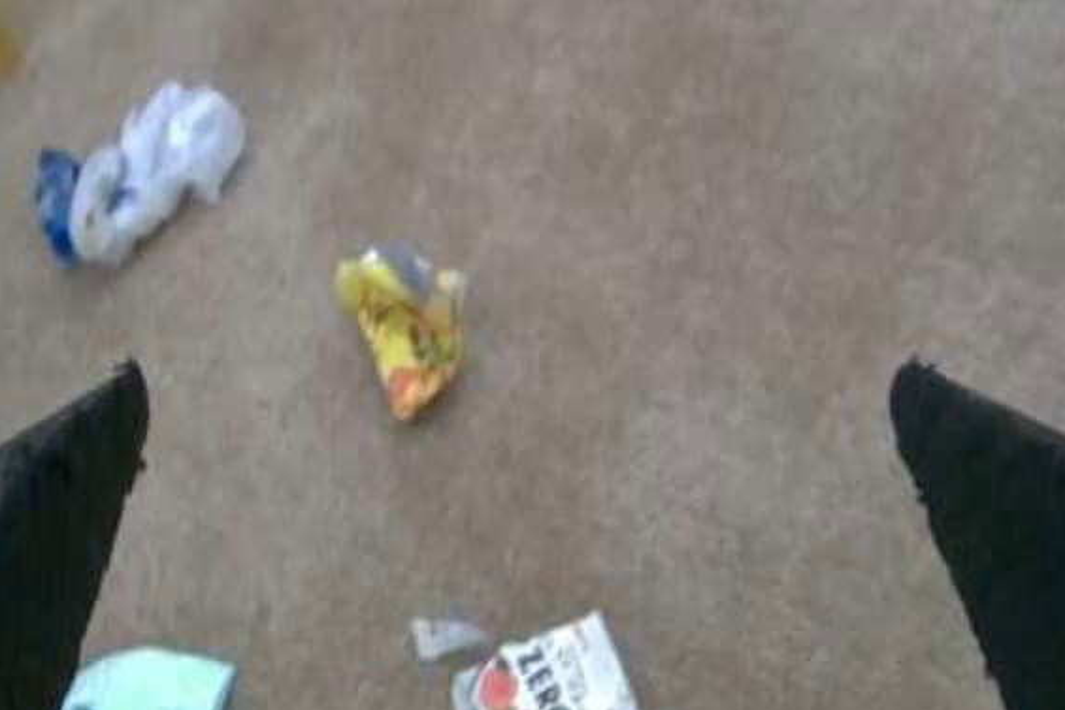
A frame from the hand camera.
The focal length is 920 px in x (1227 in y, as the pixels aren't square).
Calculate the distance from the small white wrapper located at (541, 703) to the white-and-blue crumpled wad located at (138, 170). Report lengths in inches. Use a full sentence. The small white wrapper located at (541, 703) and the white-and-blue crumpled wad located at (138, 170) sit about 16 in from each other.
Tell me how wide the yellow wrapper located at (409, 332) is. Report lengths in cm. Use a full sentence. To fit around the yellow wrapper located at (409, 332), the fingers should spread 6 cm.
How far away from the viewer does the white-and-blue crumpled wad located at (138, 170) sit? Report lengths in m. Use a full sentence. The range from the camera to the white-and-blue crumpled wad located at (138, 170) is 0.63 m.
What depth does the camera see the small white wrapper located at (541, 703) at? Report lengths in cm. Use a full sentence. The distance between the lens and the small white wrapper located at (541, 703) is 40 cm.
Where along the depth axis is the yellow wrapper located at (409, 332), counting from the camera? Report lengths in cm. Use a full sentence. The estimated depth of the yellow wrapper located at (409, 332) from the camera is 52 cm.
